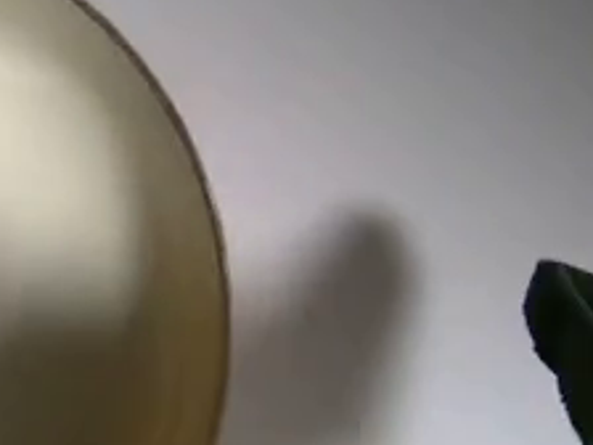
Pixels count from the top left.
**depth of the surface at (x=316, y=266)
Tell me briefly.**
I'd say 18.9 centimeters.

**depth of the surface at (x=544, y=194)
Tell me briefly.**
I'd say 19.6 centimeters.

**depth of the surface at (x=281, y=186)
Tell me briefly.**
I'd say 19.2 centimeters.

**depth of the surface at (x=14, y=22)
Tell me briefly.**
I'd say 16.9 centimeters.

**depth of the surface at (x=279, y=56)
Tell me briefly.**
I'd say 19.8 centimeters.

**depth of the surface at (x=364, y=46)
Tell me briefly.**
I'd say 20.0 centimeters.

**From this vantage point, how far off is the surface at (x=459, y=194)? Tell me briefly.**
Close to 19.5 centimeters.

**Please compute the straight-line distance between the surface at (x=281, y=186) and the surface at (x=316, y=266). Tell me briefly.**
1.9 centimeters

